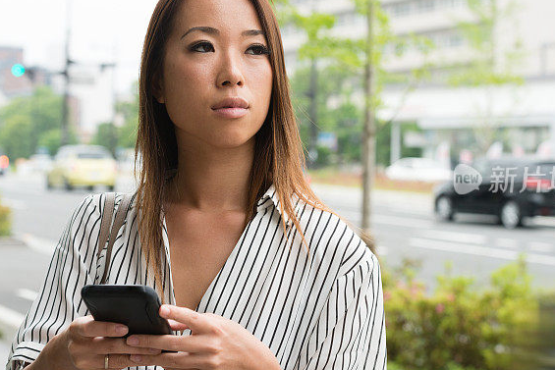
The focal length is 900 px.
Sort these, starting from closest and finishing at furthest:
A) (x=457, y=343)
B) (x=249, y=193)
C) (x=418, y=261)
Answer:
1. (x=249, y=193)
2. (x=457, y=343)
3. (x=418, y=261)

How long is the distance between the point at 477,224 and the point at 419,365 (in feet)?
30.0

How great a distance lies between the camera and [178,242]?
1414mm

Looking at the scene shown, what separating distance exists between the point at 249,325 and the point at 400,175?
32.6 metres

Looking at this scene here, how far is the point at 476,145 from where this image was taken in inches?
1206

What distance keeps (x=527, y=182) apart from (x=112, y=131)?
119ft

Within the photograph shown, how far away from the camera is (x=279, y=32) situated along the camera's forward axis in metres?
1.44

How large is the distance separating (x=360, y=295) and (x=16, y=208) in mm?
21963

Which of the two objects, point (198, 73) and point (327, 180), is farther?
point (327, 180)

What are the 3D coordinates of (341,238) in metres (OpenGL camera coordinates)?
(0.10, -0.08, -1.38)

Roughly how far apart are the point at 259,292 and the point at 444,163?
3602 centimetres

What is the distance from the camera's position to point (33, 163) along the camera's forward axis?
37813 mm

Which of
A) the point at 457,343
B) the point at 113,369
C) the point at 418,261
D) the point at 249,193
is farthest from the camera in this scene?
the point at 418,261

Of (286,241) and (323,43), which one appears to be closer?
(286,241)

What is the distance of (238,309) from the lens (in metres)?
1.35

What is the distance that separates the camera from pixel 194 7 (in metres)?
1.39

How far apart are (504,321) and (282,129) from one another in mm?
4543

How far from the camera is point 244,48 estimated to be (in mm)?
1375

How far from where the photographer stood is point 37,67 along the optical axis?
2006 cm

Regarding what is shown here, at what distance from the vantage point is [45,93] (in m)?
32.1

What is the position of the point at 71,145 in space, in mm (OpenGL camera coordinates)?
(-7136, 1360, -31198)

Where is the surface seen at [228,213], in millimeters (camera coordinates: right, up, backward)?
(-78, -45, -1439)
